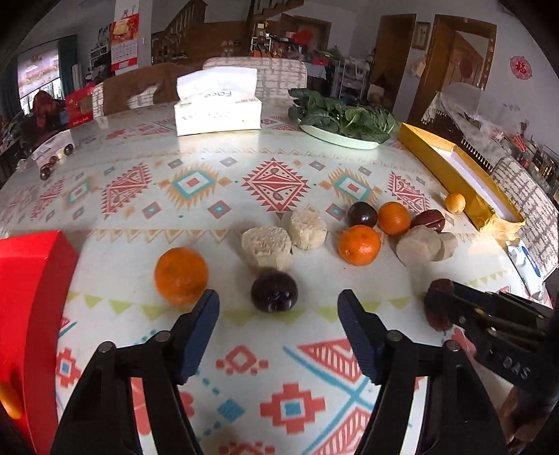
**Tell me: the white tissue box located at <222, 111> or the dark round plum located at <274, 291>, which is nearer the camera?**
The dark round plum.

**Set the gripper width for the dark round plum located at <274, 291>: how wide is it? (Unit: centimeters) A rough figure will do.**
3 centimeters.

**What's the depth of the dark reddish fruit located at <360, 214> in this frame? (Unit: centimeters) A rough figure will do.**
18 centimeters.

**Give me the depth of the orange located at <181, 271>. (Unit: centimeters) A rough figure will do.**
11 centimeters.

